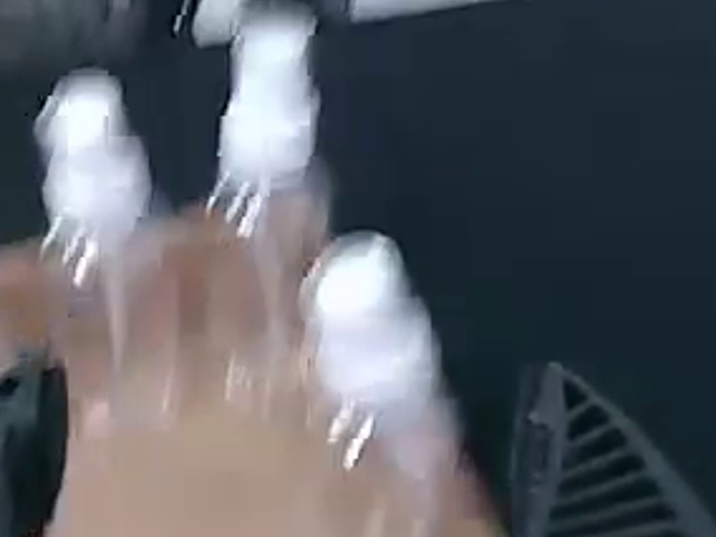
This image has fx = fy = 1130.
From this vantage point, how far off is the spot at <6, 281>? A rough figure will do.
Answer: About 34 centimetres
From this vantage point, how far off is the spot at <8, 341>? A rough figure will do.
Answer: About 35 centimetres
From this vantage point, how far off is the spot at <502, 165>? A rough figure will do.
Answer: About 43 centimetres
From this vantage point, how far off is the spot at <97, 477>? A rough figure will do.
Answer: About 34 centimetres
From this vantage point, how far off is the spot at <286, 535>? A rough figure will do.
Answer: About 33 centimetres
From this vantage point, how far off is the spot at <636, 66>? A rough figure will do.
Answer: About 47 centimetres
